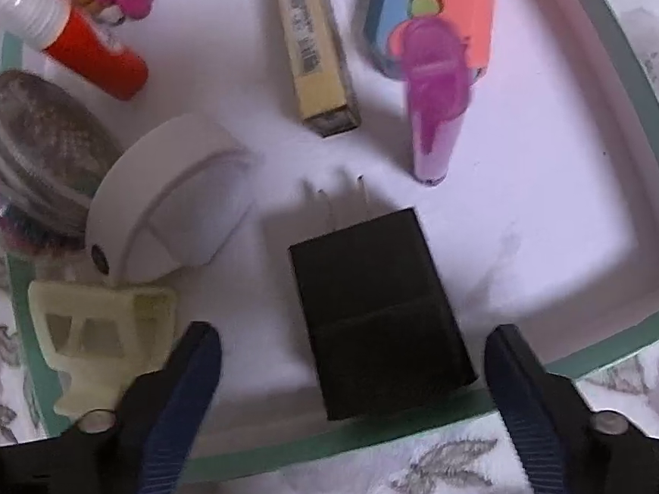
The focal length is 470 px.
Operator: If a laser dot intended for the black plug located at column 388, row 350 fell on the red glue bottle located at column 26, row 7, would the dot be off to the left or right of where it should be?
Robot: Left
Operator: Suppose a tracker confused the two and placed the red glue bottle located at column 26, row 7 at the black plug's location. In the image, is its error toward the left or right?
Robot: Right
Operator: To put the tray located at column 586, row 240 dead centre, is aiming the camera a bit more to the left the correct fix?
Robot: No
